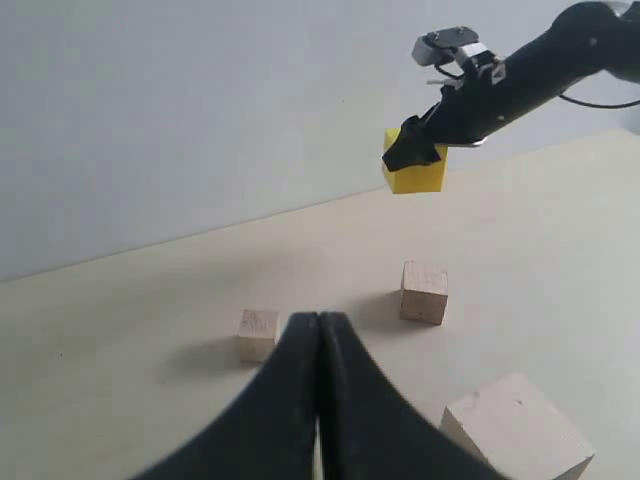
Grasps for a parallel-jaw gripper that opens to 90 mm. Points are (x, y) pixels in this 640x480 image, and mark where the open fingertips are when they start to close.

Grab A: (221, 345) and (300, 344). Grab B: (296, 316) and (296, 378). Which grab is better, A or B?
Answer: A

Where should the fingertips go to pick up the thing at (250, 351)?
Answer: [[232, 341], [289, 343]]

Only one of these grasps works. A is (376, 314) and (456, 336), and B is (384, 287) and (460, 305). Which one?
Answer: B

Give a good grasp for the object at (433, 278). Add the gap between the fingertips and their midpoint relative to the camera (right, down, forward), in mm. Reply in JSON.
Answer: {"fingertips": [[391, 291], [452, 300]], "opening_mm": 71, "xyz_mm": [123, 93, 583]}

